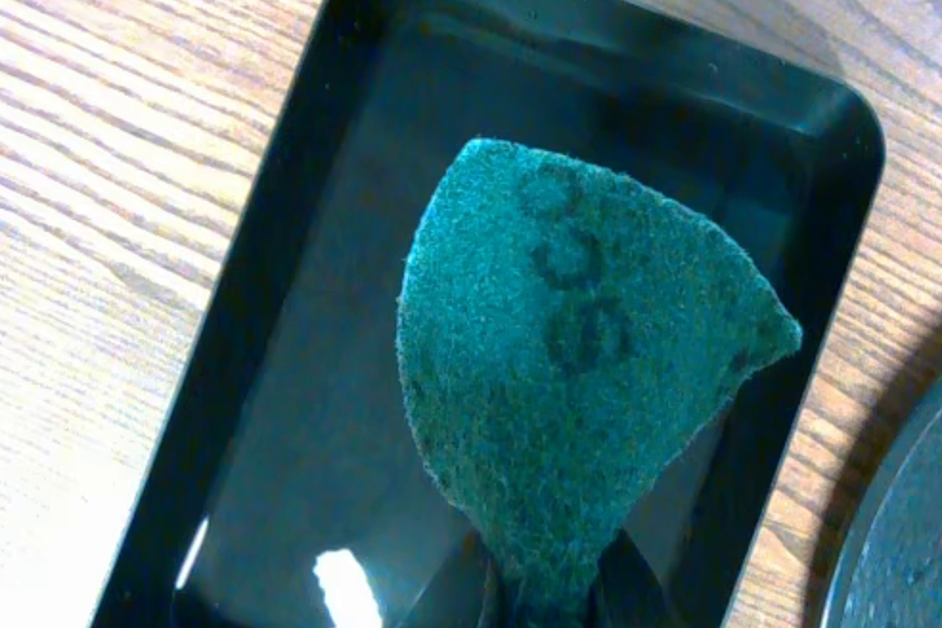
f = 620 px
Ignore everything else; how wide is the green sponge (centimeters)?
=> About 4.2 cm
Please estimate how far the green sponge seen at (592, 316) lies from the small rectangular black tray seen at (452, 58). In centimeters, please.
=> About 19.0 cm
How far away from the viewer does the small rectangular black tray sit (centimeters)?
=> About 23.3 cm
